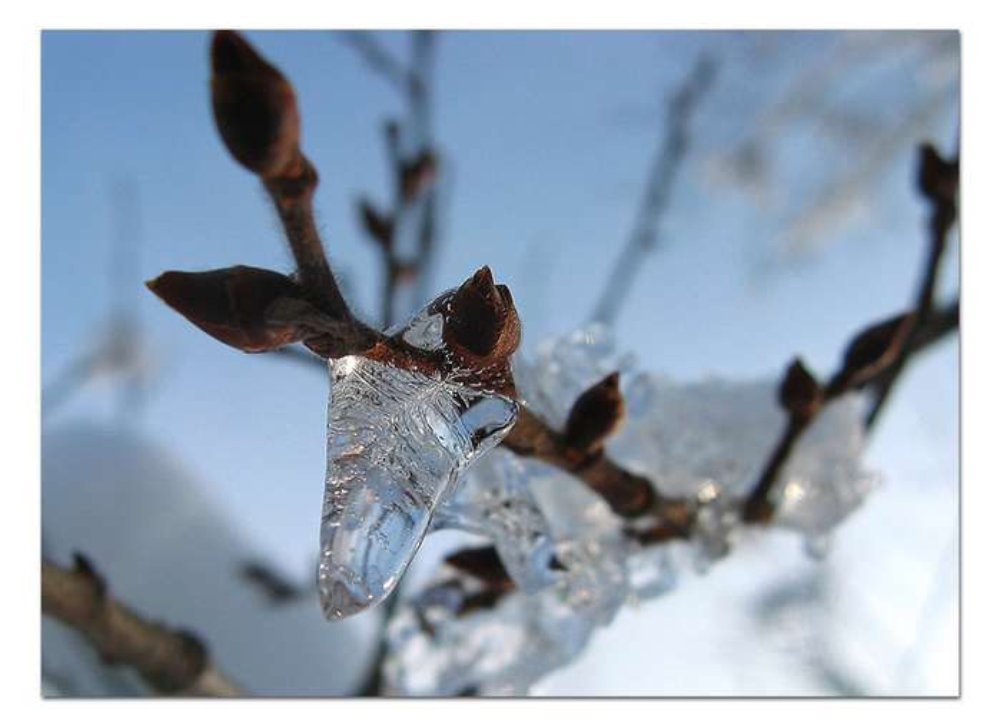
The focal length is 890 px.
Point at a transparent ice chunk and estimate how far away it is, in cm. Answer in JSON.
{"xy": [395, 466], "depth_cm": 5.1}
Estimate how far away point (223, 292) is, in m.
0.04
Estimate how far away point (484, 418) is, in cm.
5.3
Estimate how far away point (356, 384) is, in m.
0.05
